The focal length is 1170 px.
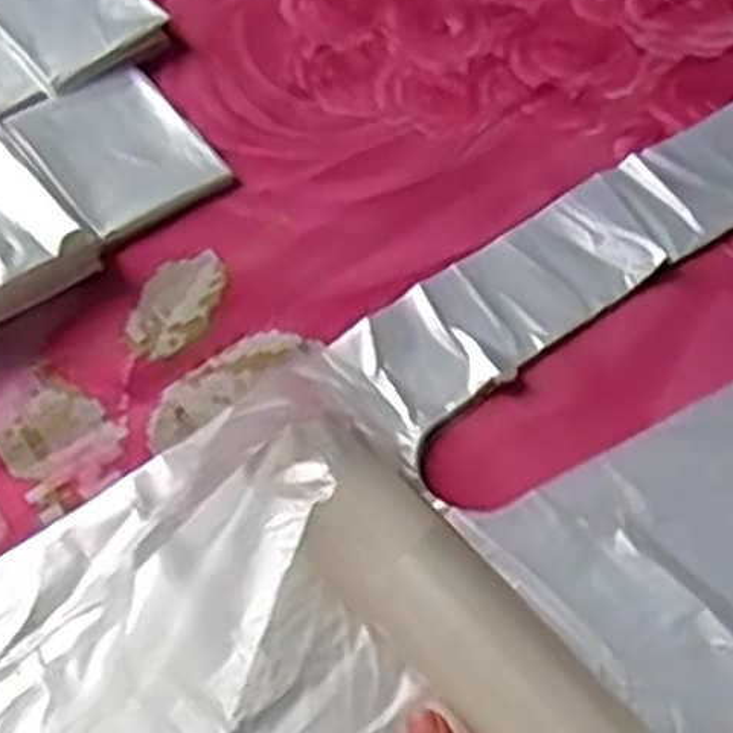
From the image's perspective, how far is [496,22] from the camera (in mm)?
535

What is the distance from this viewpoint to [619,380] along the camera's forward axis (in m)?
0.43

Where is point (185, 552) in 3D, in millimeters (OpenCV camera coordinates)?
(-61, 63, 396)

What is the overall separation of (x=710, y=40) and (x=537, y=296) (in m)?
0.17

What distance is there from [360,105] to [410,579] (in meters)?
0.23

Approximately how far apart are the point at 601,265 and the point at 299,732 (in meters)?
0.21

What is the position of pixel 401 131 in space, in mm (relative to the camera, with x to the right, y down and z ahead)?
(15, -100, 501)

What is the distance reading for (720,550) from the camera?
0.39 meters

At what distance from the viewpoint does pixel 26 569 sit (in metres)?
0.40

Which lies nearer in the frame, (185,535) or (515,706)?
(515,706)

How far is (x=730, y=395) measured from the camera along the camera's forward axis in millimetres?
420

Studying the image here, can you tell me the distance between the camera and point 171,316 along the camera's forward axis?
1.488ft

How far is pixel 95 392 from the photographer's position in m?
0.44

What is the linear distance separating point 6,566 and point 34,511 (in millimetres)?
22

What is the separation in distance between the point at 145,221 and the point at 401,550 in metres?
0.19

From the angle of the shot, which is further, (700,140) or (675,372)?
(700,140)

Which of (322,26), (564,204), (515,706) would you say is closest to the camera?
(515,706)

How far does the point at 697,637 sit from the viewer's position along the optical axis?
37.1cm

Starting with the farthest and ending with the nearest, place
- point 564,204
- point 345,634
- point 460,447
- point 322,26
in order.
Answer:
point 322,26
point 564,204
point 460,447
point 345,634

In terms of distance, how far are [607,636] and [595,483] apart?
5.5 cm

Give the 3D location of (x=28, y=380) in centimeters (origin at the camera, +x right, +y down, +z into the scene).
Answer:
(-12.6, 0.5, 44.1)

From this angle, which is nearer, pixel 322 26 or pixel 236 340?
pixel 236 340

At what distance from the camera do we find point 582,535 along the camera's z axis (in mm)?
393
